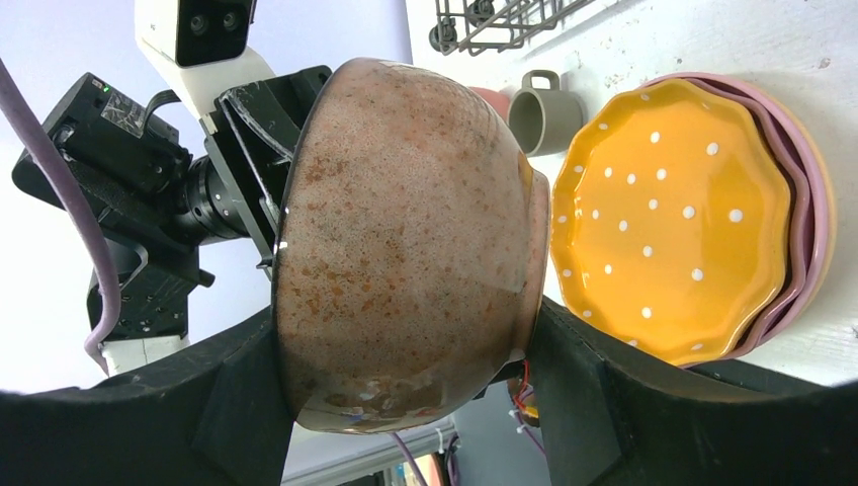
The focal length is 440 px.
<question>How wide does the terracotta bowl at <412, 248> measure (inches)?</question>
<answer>About 2.8 inches, judging by the image.</answer>
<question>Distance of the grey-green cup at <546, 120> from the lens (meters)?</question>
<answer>Its depth is about 0.400 meters.</answer>
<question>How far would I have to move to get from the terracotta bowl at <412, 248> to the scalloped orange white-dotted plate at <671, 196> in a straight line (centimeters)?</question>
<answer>Somewhere around 25.8 centimeters.</answer>
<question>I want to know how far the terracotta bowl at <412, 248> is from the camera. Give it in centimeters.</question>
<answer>Around 10.2 centimeters.</answer>
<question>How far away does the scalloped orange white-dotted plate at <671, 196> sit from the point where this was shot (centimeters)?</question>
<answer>Estimated at 29.5 centimeters.</answer>
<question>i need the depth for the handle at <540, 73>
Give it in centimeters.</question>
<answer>The camera is 43.1 centimeters from the handle at <540, 73>.</answer>
